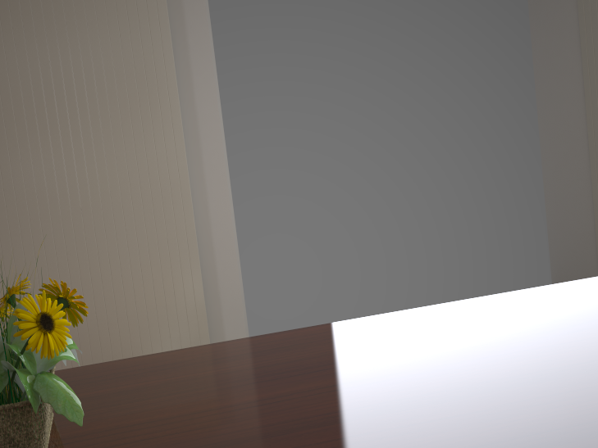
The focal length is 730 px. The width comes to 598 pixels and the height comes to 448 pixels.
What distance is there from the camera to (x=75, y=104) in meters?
3.58

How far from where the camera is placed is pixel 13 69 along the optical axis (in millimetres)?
3496

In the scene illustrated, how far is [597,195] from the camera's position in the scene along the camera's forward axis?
384 cm

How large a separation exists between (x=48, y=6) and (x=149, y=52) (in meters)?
0.53

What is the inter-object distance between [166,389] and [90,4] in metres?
2.87

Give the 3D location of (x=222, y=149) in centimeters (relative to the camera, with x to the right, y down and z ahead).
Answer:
(-41, -40, 385)

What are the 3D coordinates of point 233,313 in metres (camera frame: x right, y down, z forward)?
(-0.36, 0.48, 3.96)

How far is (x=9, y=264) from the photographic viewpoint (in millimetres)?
3592

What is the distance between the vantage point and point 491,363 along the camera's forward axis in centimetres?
112

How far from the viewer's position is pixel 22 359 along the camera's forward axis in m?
0.94

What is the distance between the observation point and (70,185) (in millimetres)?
3619

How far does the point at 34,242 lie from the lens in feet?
11.8

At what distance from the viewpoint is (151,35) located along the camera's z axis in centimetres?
363

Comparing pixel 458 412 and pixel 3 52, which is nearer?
pixel 458 412

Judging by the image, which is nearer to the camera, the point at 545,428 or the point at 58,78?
the point at 545,428

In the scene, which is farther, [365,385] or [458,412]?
[365,385]

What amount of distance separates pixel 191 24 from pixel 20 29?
851 mm

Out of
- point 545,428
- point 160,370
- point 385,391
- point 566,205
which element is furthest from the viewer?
point 566,205

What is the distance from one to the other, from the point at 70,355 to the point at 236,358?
0.36 meters

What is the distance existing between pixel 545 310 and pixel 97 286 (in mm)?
2779

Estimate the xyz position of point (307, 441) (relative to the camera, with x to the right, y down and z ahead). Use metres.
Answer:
(0.01, 0.27, 0.92)

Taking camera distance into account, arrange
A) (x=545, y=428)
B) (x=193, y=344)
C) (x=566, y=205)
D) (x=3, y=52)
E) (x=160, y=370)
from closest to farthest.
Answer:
(x=545, y=428) < (x=160, y=370) < (x=3, y=52) < (x=193, y=344) < (x=566, y=205)

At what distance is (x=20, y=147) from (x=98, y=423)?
280 centimetres
